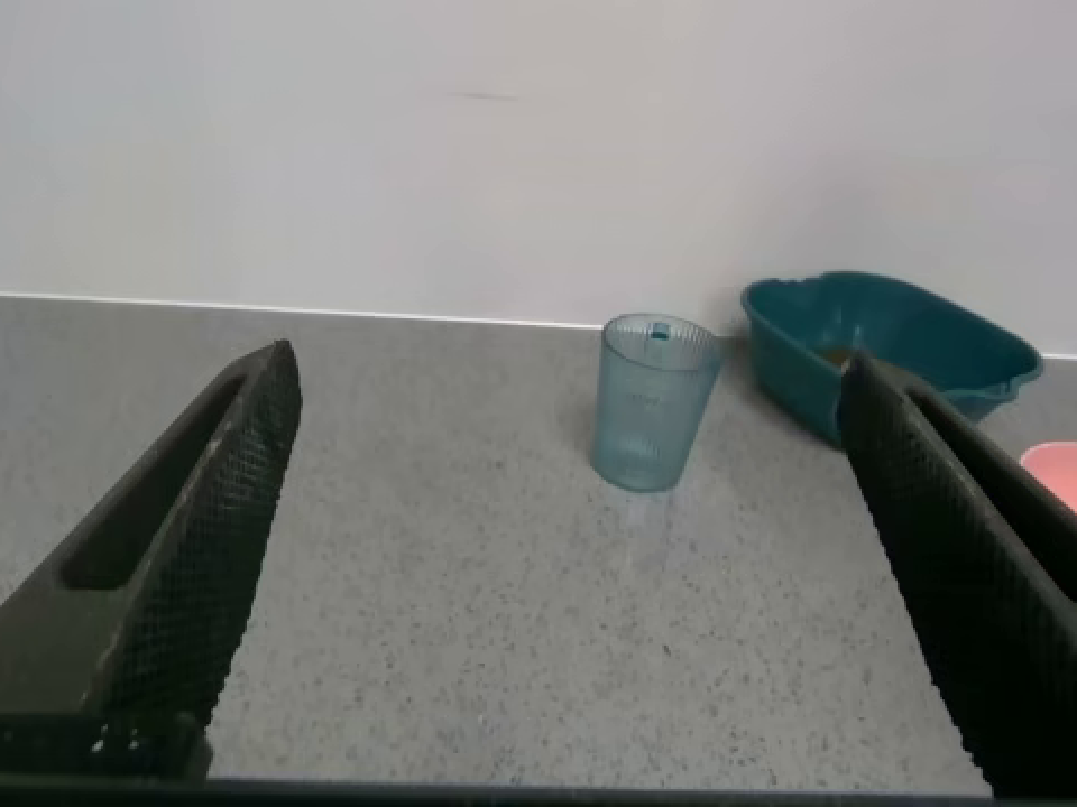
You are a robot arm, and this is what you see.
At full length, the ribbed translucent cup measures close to 5.0 inches.
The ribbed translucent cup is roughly 2.7 inches across.
